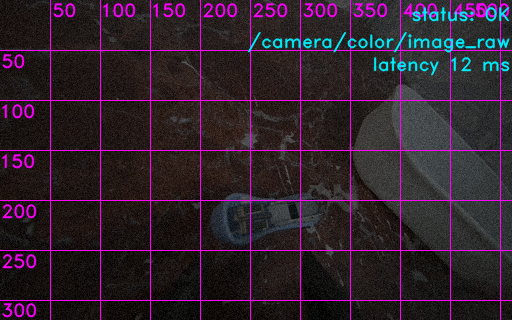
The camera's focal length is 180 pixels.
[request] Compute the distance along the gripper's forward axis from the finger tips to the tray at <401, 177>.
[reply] Approx. 96 millimetres.
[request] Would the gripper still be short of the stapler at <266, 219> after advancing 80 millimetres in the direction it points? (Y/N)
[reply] N.
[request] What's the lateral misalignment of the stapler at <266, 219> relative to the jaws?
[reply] It comes to 9 millimetres right.
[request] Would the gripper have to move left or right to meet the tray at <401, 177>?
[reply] Right, that's it.
